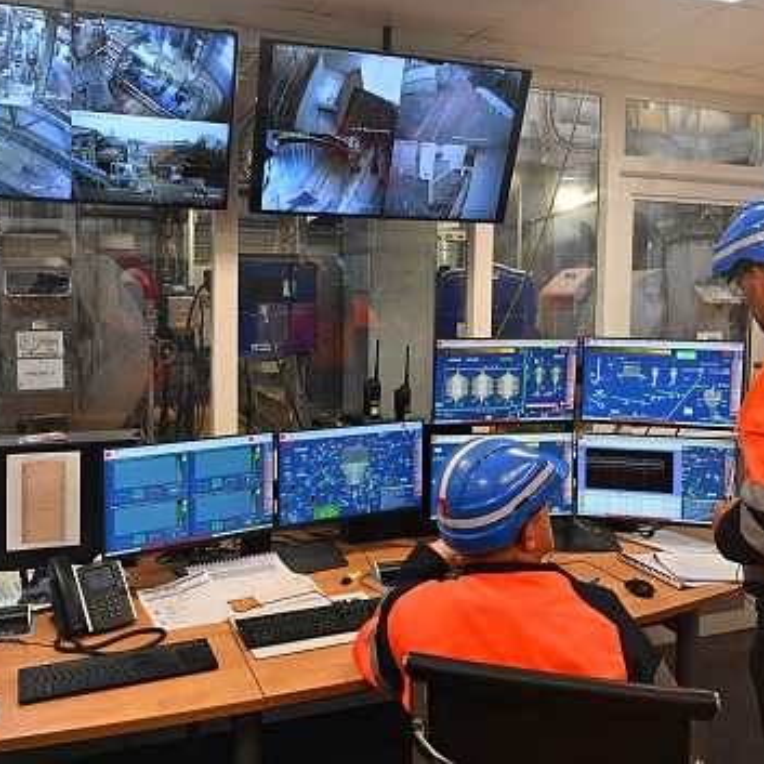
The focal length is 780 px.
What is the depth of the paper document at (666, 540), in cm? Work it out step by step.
Endpoints: (617, 536), (713, 543)
Physical size ~ 34.1 cm
Size in the image = sqrt((713 - 617)**2 + (543 - 536)**2) = 96 px
Distance = focal length * physical size / size in the image = 780 * 34.1 / 96 = 277.1 cm
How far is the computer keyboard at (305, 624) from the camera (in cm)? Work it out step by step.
Endpoints: (236, 631), (377, 606)
Physical size ~ 36.3 cm
Size in the image = sqrt((377 - 236)**2 + (631 - 606)**2) = 143 px
Distance = focal length * physical size / size in the image = 780 * 36.3 / 143 = 198.0 cm
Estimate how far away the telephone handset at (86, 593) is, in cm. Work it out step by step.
Endpoints: (51, 597), (132, 597)
Physical size ~ 20.9 cm
Size in the image = 132 - 51 = 81 px
Distance = focal length * physical size / size in the image = 780 * 20.9 / 81 = 201.3 cm
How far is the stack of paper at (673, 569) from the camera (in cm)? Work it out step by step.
Endpoints: (624, 562), (737, 564)
Physical size ~ 35.9 cm
Size in the image = sqrt((737 - 624)**2 + (564 - 562)**2) = 113 px
Distance = focal length * physical size / size in the image = 780 * 35.9 / 113 = 247.8 cm
